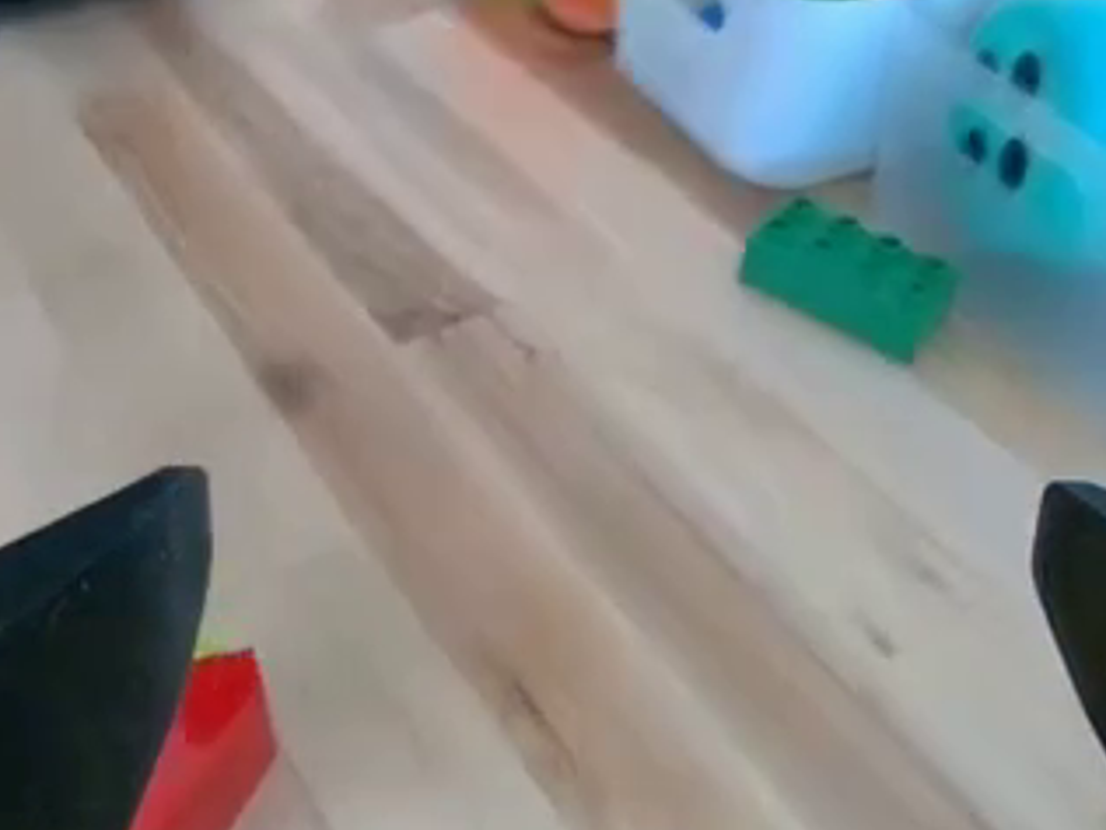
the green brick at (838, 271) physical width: 33 millimetres.
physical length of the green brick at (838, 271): 64 millimetres.
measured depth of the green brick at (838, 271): 365 millimetres.
